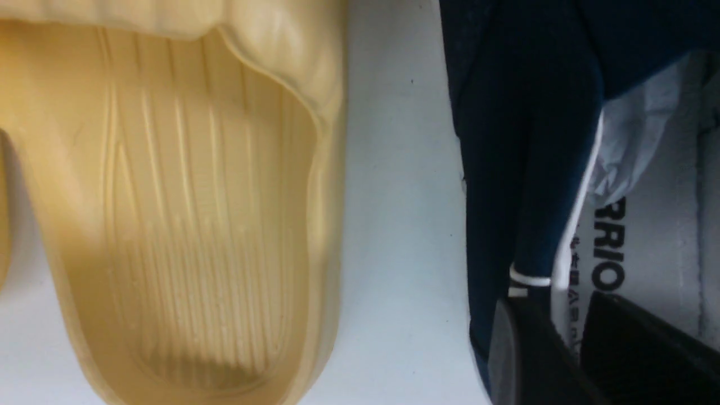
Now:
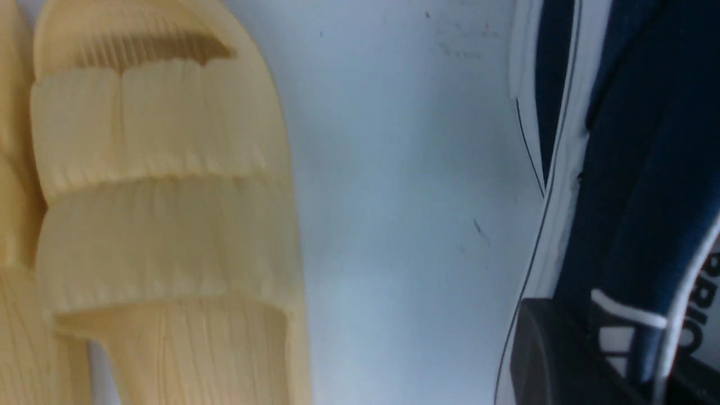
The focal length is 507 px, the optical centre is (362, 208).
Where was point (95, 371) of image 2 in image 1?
[19, 177]
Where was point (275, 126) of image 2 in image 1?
out of view
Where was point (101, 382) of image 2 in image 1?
[28, 195]
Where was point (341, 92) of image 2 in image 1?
out of view
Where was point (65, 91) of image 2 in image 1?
out of view
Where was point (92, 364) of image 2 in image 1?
[14, 165]
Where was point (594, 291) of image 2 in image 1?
on the gripper
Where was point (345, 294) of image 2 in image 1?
[419, 108]
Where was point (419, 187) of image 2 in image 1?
out of view
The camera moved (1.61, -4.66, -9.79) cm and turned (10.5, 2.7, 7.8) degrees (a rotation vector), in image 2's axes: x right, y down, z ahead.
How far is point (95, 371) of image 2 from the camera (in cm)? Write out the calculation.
Same point in image 1: (19, 177)
Lens distortion: small
Without the rotation = (19, 177) rotated by (-10.5, -2.7, -7.8) degrees = (-17, 322)
Shift in x = -17 − 95 = -112 px
Pixels from centre = -17 − 362 = -379 px
Depth = (focal length × move right − pixels from centre × move ahead) ÷ shift = (507 × 1.61 − (-379) × (-9.79)) ÷ (-112) = (816.27 − 3710.41) ÷ (-112) = -2894.14 ÷ (-112) = 25.8 cm
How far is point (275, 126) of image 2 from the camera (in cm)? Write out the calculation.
Same point in image 1: out of view, so can't triangulate
Depth ≈ 22.9 cm
